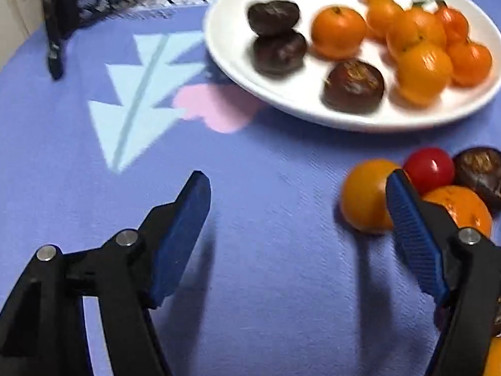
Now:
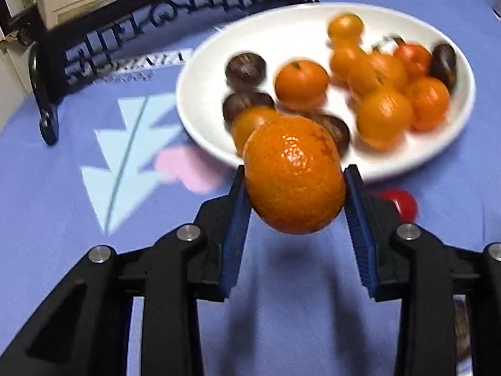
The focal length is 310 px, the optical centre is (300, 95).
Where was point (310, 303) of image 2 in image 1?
[342, 258]
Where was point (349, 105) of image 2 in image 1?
[384, 59]
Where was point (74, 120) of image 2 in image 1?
[84, 54]
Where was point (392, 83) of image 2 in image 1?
[433, 41]
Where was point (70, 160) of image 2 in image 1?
[77, 95]
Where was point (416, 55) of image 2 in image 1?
[454, 20]
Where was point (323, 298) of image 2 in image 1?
[356, 252]
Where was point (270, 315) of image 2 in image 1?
[299, 269]
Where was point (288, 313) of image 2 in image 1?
[319, 267]
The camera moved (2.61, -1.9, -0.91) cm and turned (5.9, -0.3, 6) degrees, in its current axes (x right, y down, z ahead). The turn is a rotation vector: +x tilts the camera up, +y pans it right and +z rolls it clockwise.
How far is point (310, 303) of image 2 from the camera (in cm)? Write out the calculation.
In image 1: (342, 258)
Lens distortion: too large to triangulate
Estimated depth ~ 13.9 cm
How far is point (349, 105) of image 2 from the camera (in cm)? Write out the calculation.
In image 1: (384, 59)
Lens distortion: small
Corrected for the turn = (384, 59) rotated by (-5.9, 0.3, -6) degrees = (383, 82)
Parallax in x = 383 - 349 = 34 px
Pixels from centre = 383 - 300 = 83 px
Depth = (focal length * move right - pixels from centre * move ahead) / parallax = (310 * 2.61 - 83 * (-0.91)) / 34 = (809.1 - (-75.53)) / 34 = 884.63 / 34 = 26.0 cm
